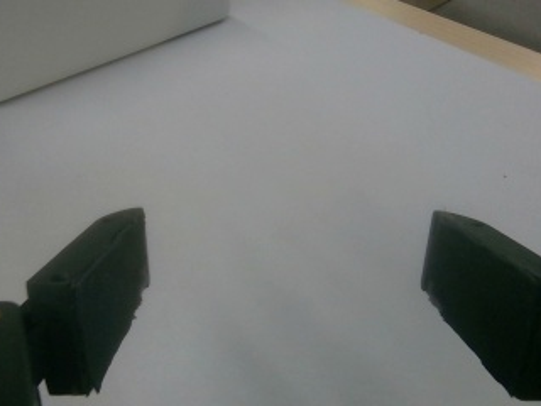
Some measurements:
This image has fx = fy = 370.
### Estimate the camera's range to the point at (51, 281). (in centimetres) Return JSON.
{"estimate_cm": 6.3}

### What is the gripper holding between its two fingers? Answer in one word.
Nothing

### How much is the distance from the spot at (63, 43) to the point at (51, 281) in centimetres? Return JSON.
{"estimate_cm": 31.1}

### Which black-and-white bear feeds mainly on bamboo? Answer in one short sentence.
The giant panda feeds mainly on bamboo.

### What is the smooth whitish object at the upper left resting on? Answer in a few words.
The pale flat surface

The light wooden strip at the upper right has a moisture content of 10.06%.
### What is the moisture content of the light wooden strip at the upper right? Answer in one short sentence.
Its moisture content is 10.06%.

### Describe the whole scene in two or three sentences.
Two dark gripper fingers reach in from the left and right over a mostly bare, pale surface. A smooth whitish object with a straight bottom edge stands at the upper left. A strip of light wood runs across the upper right corner, with a greyish area beyond it.

